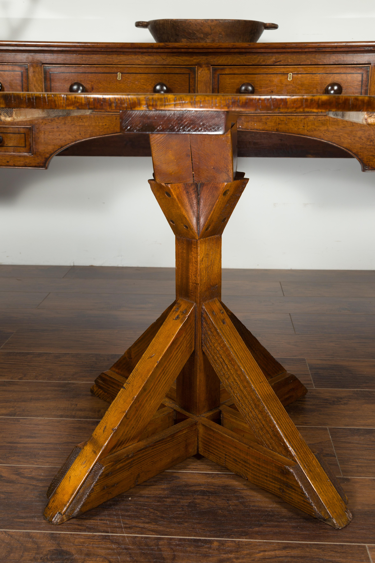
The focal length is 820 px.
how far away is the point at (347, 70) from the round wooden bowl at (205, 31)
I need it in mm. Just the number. 452
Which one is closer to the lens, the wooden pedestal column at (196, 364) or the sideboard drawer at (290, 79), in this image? wooden pedestal column
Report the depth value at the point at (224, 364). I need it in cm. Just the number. 172.1
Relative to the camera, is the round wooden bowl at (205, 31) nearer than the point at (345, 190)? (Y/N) Y
